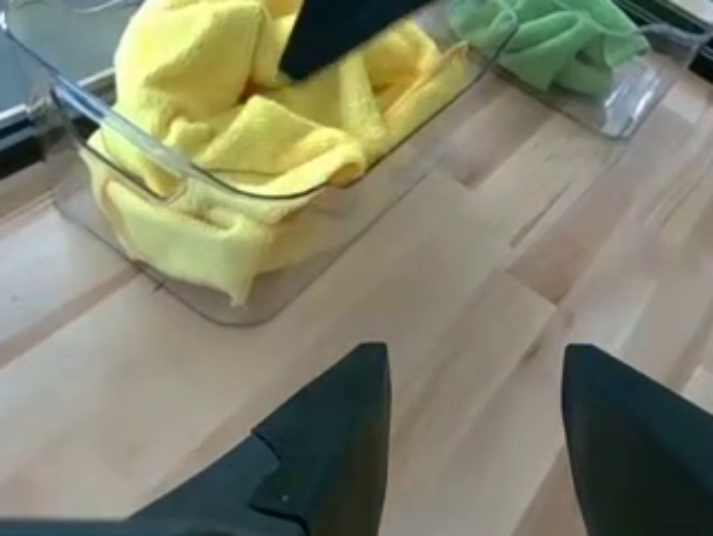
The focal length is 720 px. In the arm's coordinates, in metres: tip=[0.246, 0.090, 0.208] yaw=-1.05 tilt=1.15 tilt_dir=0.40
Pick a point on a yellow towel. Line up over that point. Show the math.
Yellow towel: at (284, 138)
Spot straight below the gripper: below the image
Offset right in the image ≈ -0.042 m
Offset up in the image ≈ 0.197 m
Image right, in the arm's axes = (cos(yaw), sin(yaw)) = (cos(-1.05), sin(-1.05)) = (0.498, -0.867)
Image up, in the arm's axes = (-sin(yaw), cos(yaw)) = (0.867, 0.498)
Move = offset right · image right + offset up · image up = -0.042 · (0.498, -0.867) + 0.197 · (0.867, 0.498) = (0.150, 0.135) m
Goal = tip + move = (0.246, 0.090) + (0.150, 0.135) = (0.396, 0.225) m
Length of the move = √(0.150² + 0.135²) = 0.202 m
Already lined up (within 0.02 m)? 0.202 ≥ 0.02, so no
